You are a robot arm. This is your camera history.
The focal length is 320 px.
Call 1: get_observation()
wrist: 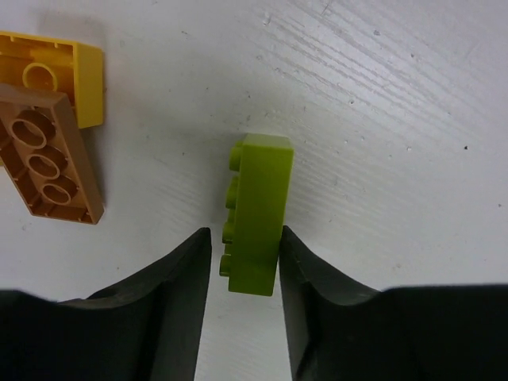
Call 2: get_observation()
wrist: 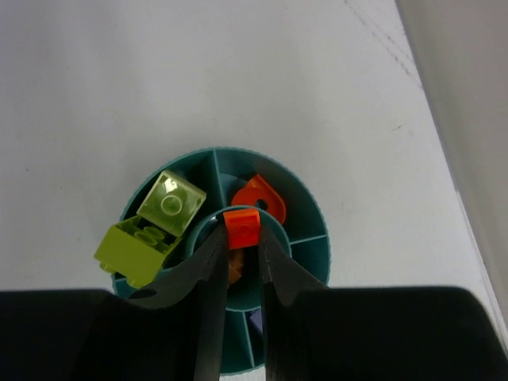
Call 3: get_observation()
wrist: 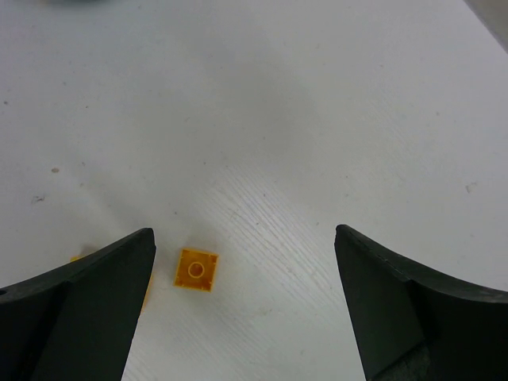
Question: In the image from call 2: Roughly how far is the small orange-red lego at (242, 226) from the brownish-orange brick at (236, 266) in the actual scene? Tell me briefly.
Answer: Estimated: 8.1 cm.

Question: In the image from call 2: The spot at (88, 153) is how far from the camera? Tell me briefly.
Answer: Somewhere near 27.4 cm.

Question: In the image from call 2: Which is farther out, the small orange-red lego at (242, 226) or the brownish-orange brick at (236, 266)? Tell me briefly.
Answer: The brownish-orange brick, by depth.

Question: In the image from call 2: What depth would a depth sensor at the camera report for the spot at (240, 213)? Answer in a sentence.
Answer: I'd estimate 14.5 cm.

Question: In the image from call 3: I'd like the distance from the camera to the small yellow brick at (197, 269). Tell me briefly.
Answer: Approximately 26.1 cm.

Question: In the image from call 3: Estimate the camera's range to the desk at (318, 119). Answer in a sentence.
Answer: I'd say 32.7 cm.

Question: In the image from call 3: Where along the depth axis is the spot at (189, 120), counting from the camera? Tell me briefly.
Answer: Approximately 29.6 cm.

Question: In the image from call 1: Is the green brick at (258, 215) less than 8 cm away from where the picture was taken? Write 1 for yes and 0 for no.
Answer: 0

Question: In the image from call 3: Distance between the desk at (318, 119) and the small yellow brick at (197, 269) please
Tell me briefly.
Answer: Estimated: 19.2 cm.

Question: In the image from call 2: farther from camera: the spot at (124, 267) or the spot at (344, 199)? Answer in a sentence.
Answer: The spot at (344, 199) sits farther back.

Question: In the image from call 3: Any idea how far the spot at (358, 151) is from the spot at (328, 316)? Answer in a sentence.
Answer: They're about 17.1 cm apart.

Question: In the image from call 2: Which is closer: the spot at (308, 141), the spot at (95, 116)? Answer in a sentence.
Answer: That's the spot at (95, 116).

